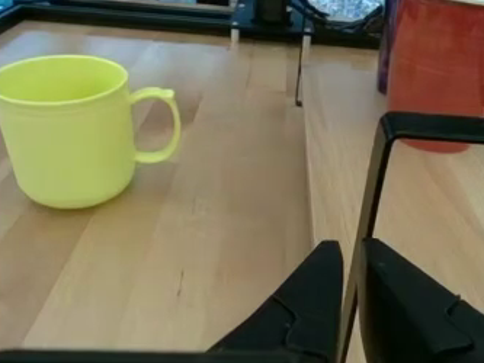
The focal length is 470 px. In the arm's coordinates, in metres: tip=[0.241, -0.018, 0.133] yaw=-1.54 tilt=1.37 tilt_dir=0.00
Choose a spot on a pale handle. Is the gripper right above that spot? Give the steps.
Pale handle: pixel (147, 157)
Going straight down, the gripper lands: below the image
Offset right in the image ≈ -0.130 m
Offset up in the image ≈ 0.261 m
Image right, in the arm's axes = (cos(yaw), sin(yaw)) = (cos(-1.54), sin(-1.54)) = (0.031, -1.000)
Image up, in the arm's axes = (-sin(yaw), cos(yaw)) = (1.000, 0.031)
Move = offset right × image right + offset up × image up = -0.130 × (0.031, -1.000) + 0.261 × (1.000, 0.031) = (0.257, 0.138) m
Target = tip + move = (0.241, -0.018) + (0.257, 0.138) = (0.498, 0.120) m
Length of the move = √(0.257² + 0.138²) = 0.292 m
Lined up (within 0.02 m)? 0.292 ≥ 0.02, so no
